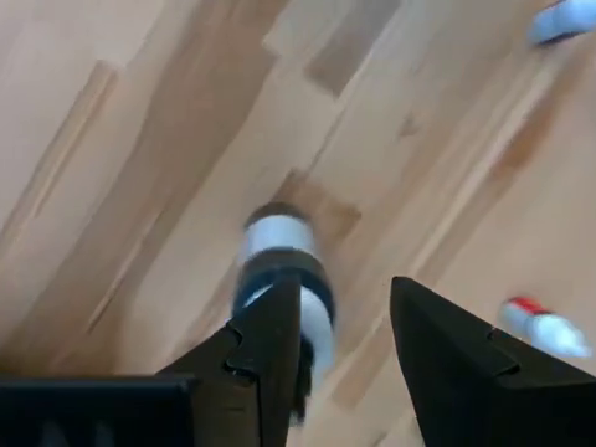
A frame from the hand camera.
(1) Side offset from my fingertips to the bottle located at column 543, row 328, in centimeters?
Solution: right by 10.6 centimetres
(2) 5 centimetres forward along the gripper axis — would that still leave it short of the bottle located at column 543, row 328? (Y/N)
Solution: Y
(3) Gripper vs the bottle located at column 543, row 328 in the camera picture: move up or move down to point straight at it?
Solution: down
